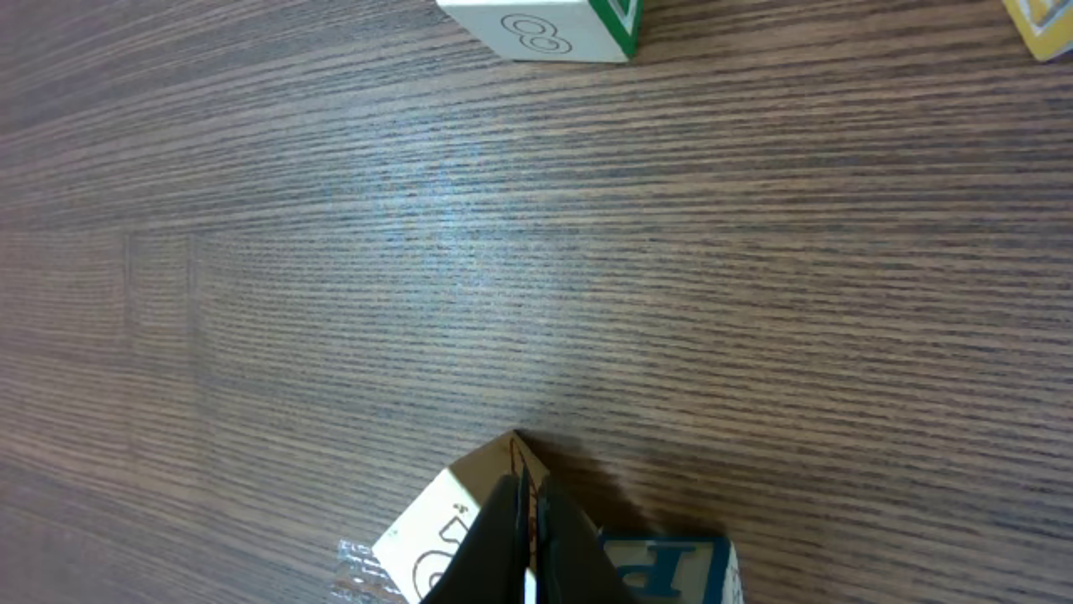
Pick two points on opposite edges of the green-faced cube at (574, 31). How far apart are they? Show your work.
Actual size ≈ 3.3 cm
Opposite edges: (470, 31), (636, 31)
Apparent size = 636 - 470 = 166 px
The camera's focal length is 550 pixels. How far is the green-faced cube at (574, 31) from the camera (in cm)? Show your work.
Depth = focal length · actual size / apparent size = 550 · 3.3 / 166 = 10.9 cm
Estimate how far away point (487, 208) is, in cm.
13.0
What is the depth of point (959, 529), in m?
0.094
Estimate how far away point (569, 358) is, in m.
0.123
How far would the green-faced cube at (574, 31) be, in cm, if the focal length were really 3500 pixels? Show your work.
Depth = focal length · actual size / apparent size = 3500 · 3.3 / 166 = 69.6 cm
